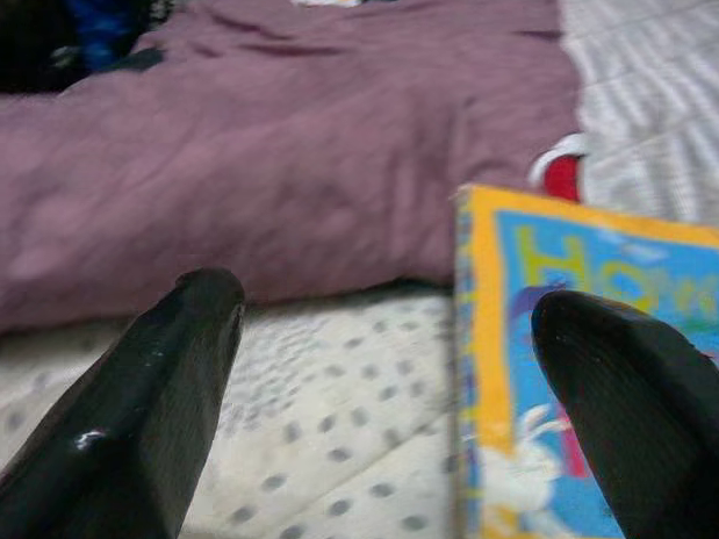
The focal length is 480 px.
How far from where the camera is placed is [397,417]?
19.7 cm

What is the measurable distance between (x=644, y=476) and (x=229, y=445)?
152 millimetres

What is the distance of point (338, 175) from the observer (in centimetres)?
21.6

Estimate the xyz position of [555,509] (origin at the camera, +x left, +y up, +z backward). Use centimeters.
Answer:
(-6.8, -8.3, -16.1)

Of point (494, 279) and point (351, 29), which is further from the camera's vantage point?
point (351, 29)

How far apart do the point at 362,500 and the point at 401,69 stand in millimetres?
230

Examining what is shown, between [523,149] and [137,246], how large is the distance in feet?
0.827

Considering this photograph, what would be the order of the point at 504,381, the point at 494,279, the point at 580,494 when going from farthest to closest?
the point at 494,279, the point at 504,381, the point at 580,494

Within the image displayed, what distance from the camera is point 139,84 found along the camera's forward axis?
35.4cm

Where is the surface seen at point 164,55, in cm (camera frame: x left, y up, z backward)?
(17.0, 18.6, -40.9)

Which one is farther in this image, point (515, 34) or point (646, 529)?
point (515, 34)

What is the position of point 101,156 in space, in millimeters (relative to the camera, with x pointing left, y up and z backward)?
(109, 48, -200)

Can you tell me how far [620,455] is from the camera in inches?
2.85

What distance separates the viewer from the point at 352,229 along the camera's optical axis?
8.62 inches

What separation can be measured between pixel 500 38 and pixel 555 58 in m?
0.062

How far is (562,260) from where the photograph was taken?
0.790 ft

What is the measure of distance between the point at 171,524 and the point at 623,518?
2.74 inches

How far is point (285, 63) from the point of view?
408 mm

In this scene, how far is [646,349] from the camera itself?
0.067 m

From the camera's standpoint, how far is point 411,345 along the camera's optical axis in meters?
0.225

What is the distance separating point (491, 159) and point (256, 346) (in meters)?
0.177

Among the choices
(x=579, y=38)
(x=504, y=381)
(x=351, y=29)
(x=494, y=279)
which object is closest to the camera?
(x=504, y=381)
